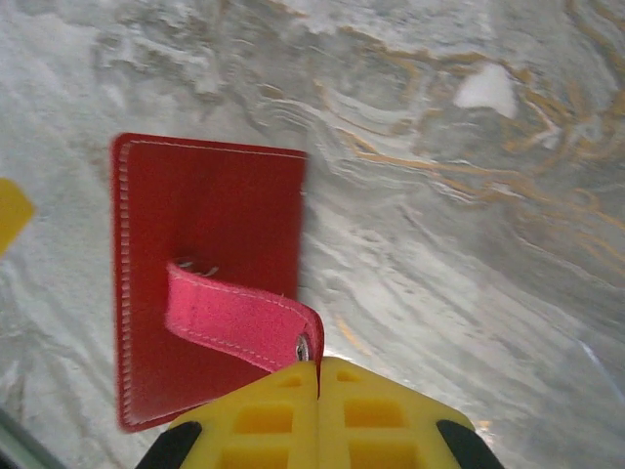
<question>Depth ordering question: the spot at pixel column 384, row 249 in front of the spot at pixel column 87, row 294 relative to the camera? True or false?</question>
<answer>True.</answer>
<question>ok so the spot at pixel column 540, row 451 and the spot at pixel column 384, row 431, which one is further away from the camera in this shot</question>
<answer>The spot at pixel column 540, row 451 is farther.</answer>
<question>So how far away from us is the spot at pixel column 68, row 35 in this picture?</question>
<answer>Roughly 23.7 cm.</answer>
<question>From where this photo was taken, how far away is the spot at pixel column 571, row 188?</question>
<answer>That's 13.1 cm.</answer>
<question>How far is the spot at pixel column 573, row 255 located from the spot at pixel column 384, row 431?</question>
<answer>Estimated: 11.0 cm.</answer>
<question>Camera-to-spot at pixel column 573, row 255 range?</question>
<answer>It's 13.2 cm away.</answer>
